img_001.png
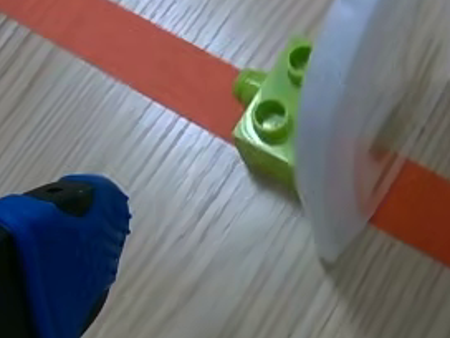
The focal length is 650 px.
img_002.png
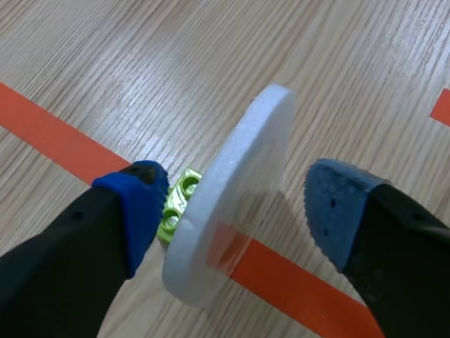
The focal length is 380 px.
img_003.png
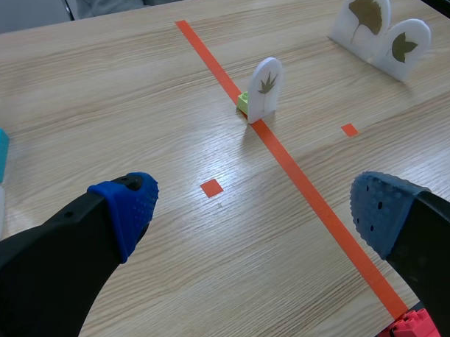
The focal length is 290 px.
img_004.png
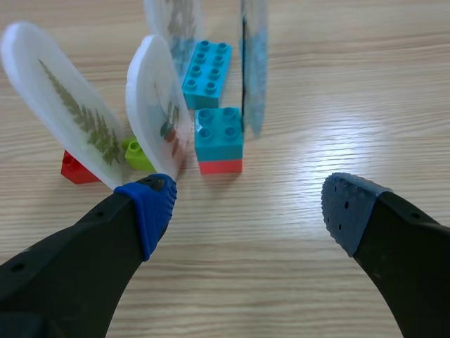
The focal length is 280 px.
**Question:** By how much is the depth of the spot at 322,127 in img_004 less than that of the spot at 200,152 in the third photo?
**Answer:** 133 millimetres.

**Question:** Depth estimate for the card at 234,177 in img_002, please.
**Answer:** 88 millimetres.

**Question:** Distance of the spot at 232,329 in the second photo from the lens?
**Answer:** 157 millimetres.

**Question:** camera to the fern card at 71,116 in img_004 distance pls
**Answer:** 153 millimetres.

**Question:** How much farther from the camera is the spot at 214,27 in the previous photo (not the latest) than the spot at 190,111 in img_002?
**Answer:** 309 millimetres.

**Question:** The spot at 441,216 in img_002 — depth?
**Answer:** 169 millimetres.

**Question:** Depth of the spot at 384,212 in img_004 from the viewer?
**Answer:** 91 millimetres.

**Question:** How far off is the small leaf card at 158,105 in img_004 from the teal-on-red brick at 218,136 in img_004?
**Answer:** 40 millimetres.

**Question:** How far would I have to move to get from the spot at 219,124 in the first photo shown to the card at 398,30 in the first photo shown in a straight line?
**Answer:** 87 millimetres.

